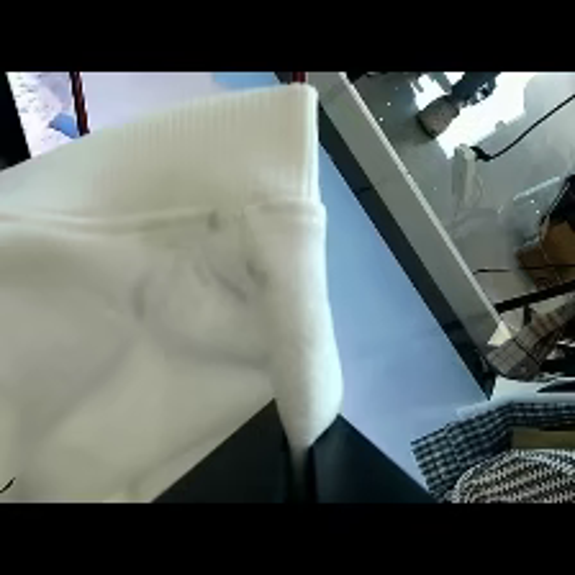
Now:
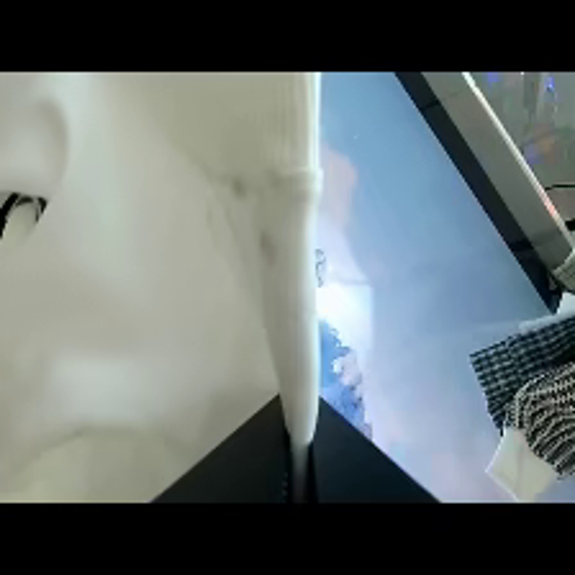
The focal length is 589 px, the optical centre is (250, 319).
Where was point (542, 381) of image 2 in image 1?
[481, 468]
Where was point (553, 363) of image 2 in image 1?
[490, 450]
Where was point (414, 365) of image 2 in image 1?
hidden
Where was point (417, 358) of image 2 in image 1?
hidden
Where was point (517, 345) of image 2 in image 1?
[455, 432]
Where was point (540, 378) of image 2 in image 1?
[478, 466]
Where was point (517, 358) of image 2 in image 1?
[456, 445]
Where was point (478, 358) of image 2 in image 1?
[419, 445]
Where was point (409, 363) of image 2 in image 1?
hidden
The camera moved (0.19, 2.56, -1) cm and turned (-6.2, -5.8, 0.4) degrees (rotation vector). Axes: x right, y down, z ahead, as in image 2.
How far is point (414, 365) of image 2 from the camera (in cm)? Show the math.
Match in image 1: hidden, so can't triangulate
Depth ≈ 62.8 cm
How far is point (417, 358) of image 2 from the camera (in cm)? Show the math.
Match in image 1: hidden, so can't triangulate
Depth ≈ 63.2 cm
